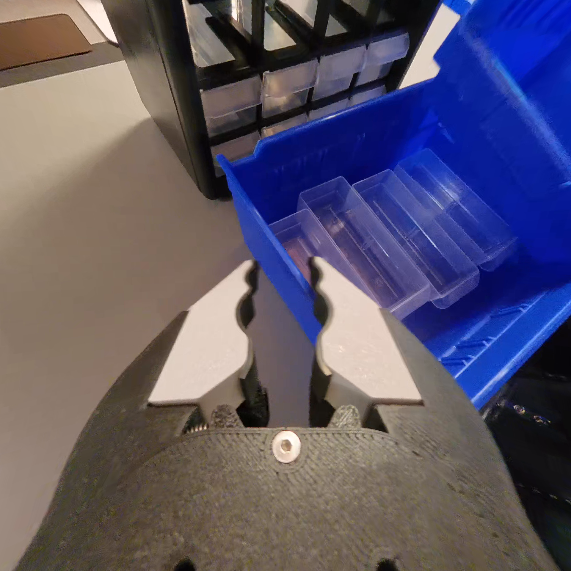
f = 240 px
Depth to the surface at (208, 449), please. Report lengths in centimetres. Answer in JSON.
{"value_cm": 5.0}

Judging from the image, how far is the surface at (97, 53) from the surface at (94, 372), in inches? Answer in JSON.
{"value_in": 16.8}

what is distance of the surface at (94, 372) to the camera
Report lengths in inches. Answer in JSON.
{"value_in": 7.7}

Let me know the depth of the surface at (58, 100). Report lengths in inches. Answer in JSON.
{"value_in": 11.5}

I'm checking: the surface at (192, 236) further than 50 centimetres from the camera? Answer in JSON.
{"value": false}

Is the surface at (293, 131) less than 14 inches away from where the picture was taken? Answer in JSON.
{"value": true}

